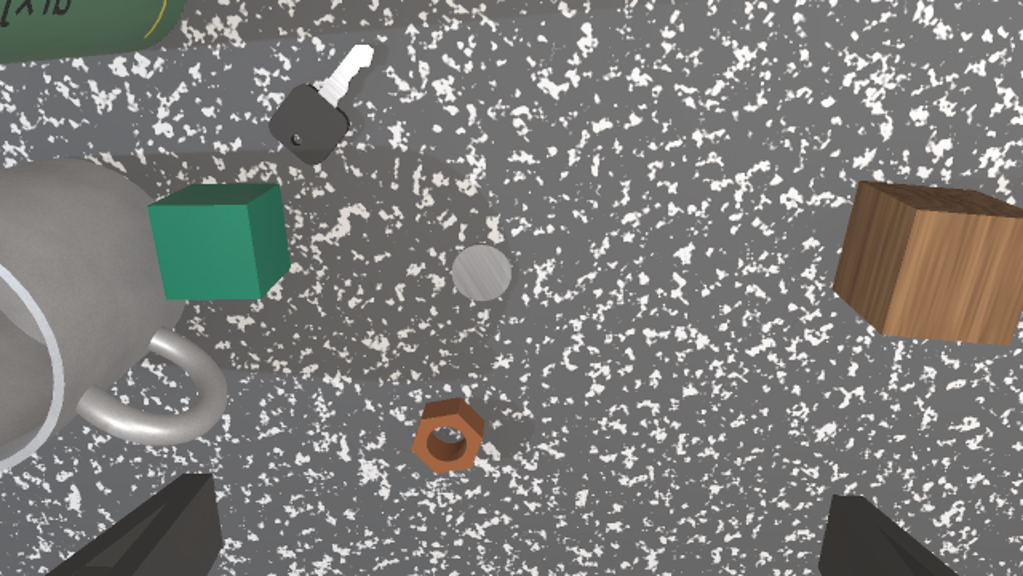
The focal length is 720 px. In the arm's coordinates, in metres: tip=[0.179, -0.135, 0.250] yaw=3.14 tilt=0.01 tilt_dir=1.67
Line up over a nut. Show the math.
Nut: pixel (443, 450)
Where the gripper would land: (527, 217)
Gap right in the picture ~ -0.032 m
Gap up in the picture ~ -0.099 m
Picture right, in the arm's axes = (cos(yaw), sin(yaw)) = (cos(3.14), sin(3.14)) = (-1.000, 0.002)
Picture up, in the arm's axes = (-sin(yaw), cos(yaw)) = (-0.002, -1.000)
Move = gap right * picture right + gap up * picture up = -0.032 * (-1.000, 0.002) + (-0.099) * (-0.002, -1.000) = (0.032, 0.099) m
Goal = tip + move = (0.179, -0.135) + (0.032, 0.099) = (0.211, -0.036) m
Length of the move = sqrt(0.032**2 + 0.099**2) = 0.104 m
Already lined up (within 0.02 m)? 0.104 >= 0.02, so no
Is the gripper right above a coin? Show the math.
Coin: pixel (481, 272)
Where the gripper would land: (527, 217)
Gap right in the picture ~ -0.017 m
Gap up in the picture ~ -0.022 m
Picture right, in the arm's axes = (cos(yaw), sin(yaw)) = (cos(3.14), sin(3.14)) = (-1.000, 0.002)
Picture up, in the arm's axes = (-sin(yaw), cos(yaw)) = (-0.002, -1.000)
Move = gap right * picture right + gap up * picture up = -0.017 * (-1.000, 0.002) + (-0.022) * (-0.002, -1.000) = (0.017, 0.022) m
Goal = tip + move = (0.179, -0.135) + (0.017, 0.022) = (0.196, -0.113) m
Length of the move = sqrt(0.017**2 + 0.022**2) = 0.028 m
Lined up (within 0.02 m)? 0.028 >= 0.02, so no
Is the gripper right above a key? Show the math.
Key: pixel (318, 111)
Where the gripper would land: (527, 217)
Gap right in the picture ~ -0.074 m
Gap up in the picture ~ 0.038 m
Picture right, in the arm's axes = (cos(yaw), sin(yaw)) = (cos(3.14), sin(3.14)) = (-1.000, 0.002)
Picture up, in the arm's axes = (-sin(yaw), cos(yaw)) = (-0.002, -1.000)
Move = gap right * picture right + gap up * picture up = -0.074 * (-1.000, 0.002) + 0.038 * (-0.002, -1.000) = (0.074, -0.038) m
Goal = tip + move = (0.179, -0.135) + (0.074, -0.038) = (0.253, -0.173) m
Length of the move = sqrt(0.074**2 + (-0.038)**2) = 0.083 m
Lined up (within 0.02 m)? 0.083 >= 0.02, so no
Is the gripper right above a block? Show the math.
Block: pixel (221, 240)
Where the gripper would land: (527, 217)
Gap right in the picture ~ -0.102 m
Gap up in the picture ~ -0.001 m
Picture right, in the arm's axes = (cos(yaw), sin(yaw)) = (cos(3.14), sin(3.14)) = (-1.000, 0.002)
Picture up, in the arm's axes = (-sin(yaw), cos(yaw)) = (-0.002, -1.000)
Move = gap right * picture right + gap up * picture up = -0.102 * (-1.000, 0.002) + (-0.001) * (-0.002, -1.000) = (0.102, 0.001) m
Goal = tip + move = (0.179, -0.135) + (0.102, 0.001) = (0.281, -0.134) m
Length of the move = sqrt(0.102**2 + 0.001**2) = 0.102 m
Lined up (within 0.02 m)? 0.102 >= 0.02, so no
